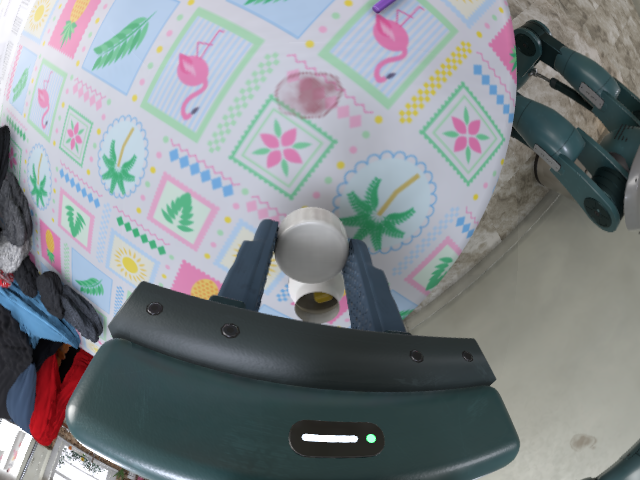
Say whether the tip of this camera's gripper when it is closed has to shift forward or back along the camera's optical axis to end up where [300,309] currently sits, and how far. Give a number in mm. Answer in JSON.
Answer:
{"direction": "forward", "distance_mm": 69}

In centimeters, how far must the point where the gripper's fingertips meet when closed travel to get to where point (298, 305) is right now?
10.3

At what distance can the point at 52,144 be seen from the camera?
0.622ft

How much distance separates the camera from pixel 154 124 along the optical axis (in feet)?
0.668

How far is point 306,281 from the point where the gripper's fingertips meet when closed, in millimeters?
23

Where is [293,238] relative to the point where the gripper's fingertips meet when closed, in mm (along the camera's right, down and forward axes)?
(-9, -3, -17)

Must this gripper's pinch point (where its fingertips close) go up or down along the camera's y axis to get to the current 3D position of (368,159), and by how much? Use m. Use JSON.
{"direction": "up", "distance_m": 0.080}

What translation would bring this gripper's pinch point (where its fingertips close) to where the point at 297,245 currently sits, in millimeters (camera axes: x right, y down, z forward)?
(-7, 1, -15)

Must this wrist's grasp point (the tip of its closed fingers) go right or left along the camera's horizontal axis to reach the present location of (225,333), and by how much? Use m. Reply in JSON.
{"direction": "left", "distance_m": 0.017}

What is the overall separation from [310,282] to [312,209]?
0.043m

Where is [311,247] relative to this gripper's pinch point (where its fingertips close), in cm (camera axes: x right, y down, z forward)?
(0.0, 0.2, -1.4)

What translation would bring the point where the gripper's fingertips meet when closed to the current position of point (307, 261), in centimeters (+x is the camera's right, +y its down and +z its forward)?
(-0.2, 1.0, -1.0)

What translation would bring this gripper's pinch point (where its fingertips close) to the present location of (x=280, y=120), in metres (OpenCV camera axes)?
(-0.031, -0.112, 0.061)

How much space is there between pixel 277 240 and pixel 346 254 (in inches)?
1.54

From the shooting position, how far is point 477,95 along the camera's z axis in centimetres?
19.8

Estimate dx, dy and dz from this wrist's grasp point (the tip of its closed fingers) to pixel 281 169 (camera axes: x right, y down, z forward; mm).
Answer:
(-32, -70, 83)

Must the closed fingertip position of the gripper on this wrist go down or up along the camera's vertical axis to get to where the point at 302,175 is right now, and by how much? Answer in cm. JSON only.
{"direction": "up", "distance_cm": 6.5}

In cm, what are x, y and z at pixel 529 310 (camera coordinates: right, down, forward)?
(95.2, 32.0, 83.9)

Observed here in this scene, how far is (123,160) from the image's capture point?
0.217 metres

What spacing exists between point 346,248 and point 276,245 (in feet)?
0.127
